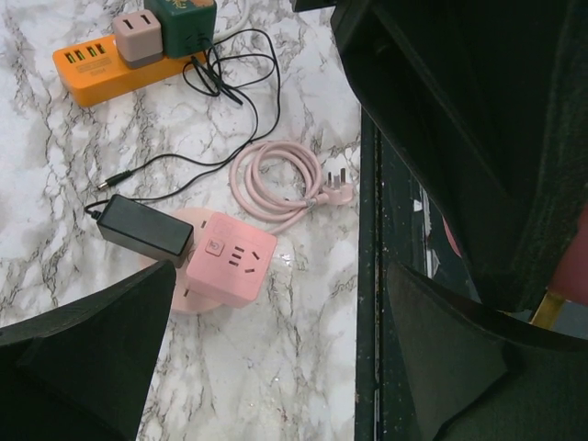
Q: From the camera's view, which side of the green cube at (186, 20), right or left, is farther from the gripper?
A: Left
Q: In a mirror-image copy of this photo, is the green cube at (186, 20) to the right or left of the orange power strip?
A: Left
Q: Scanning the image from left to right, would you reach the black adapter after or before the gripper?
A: Before
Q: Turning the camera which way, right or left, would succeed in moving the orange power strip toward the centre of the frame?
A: Left
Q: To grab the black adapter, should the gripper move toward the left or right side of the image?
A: Left
